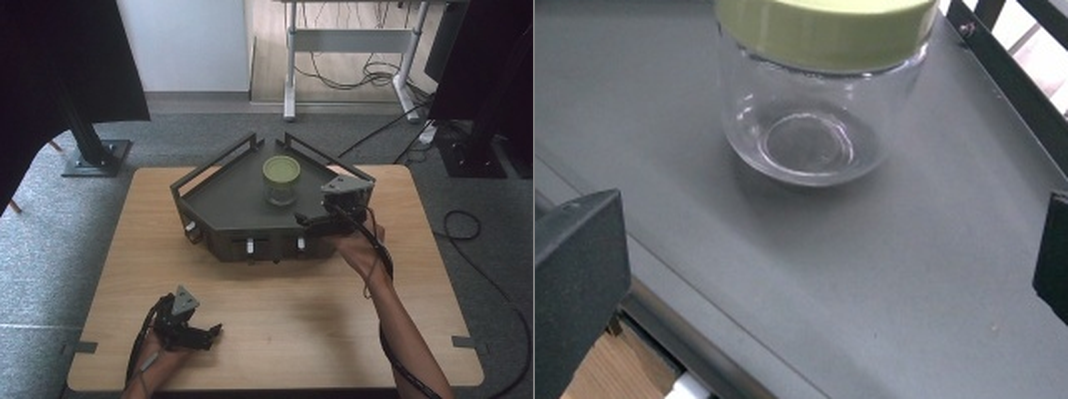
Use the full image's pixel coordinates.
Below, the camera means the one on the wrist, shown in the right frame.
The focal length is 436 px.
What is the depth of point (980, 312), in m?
0.16
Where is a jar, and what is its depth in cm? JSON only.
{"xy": [823, 62], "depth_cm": 13.4}
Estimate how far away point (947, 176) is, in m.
0.20
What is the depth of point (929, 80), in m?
0.26
